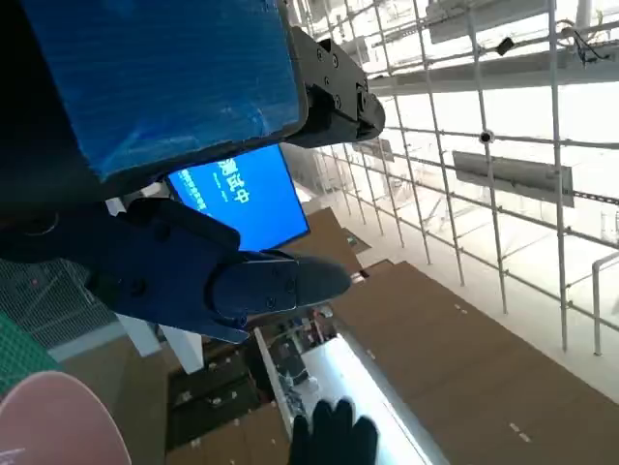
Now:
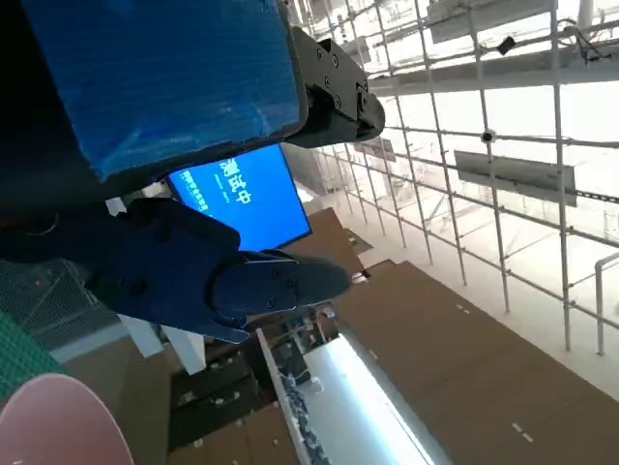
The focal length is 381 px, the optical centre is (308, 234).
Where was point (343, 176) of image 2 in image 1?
[342, 176]
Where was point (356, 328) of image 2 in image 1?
[354, 328]
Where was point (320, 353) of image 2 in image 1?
[318, 352]
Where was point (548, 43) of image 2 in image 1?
[547, 43]
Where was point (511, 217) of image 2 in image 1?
[508, 217]
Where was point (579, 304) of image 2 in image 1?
[576, 305]
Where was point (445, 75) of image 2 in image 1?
[443, 75]
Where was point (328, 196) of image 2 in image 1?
[326, 196]
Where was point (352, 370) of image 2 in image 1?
[350, 370]
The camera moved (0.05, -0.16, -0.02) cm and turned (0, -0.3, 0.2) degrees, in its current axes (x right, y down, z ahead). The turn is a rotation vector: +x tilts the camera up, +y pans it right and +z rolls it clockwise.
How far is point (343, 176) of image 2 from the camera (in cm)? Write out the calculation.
Same point in image 1: (342, 176)
Lens distortion: small
Without the rotation = (342, 176) rotated by (0, 0.3, -0.2) degrees = (344, 176)
Disparity in x = 344 - 343 = 1 px, too small to triangulate
Estimated depth: about 489.9 cm
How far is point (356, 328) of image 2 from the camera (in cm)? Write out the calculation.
Same point in image 1: (354, 328)
Lens distortion: small
Without the rotation = (354, 328) rotated by (0, 0.3, -0.2) degrees = (356, 328)
Disparity in x = 356 - 356 = 0 px, too small to triangulate
Estimated depth: about 278.4 cm
